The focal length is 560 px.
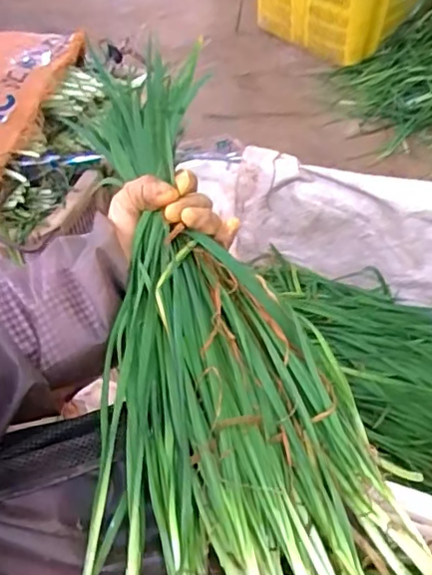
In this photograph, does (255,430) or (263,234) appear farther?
(263,234)

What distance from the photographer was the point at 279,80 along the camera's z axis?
1558mm

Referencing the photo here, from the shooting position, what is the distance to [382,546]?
1.404 feet

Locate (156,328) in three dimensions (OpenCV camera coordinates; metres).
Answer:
(-0.047, 0.033, 0.427)

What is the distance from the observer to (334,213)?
87.3 centimetres

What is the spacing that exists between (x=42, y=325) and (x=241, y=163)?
20.29 inches

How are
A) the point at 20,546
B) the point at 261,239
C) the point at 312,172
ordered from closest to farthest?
1. the point at 20,546
2. the point at 312,172
3. the point at 261,239

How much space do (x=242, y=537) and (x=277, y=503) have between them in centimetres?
3.2

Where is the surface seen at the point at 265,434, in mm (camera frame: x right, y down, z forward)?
(35, 108, 402)

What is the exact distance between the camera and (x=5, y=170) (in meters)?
0.825

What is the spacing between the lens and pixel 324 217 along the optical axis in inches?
34.72

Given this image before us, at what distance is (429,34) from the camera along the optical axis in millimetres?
1473

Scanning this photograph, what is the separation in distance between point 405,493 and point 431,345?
407mm

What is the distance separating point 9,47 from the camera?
0.990 meters

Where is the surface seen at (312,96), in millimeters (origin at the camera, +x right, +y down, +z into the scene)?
(237, -472, 1508)

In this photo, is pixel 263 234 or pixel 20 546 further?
pixel 263 234

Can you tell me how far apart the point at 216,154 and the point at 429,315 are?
0.422m

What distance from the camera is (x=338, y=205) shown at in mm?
858

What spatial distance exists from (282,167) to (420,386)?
1.225 feet

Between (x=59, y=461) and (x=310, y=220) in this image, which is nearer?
(x=59, y=461)

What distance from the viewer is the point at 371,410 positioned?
80.2cm

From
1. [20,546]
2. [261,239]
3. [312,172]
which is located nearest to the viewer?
[20,546]

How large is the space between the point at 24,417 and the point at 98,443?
0.090 metres
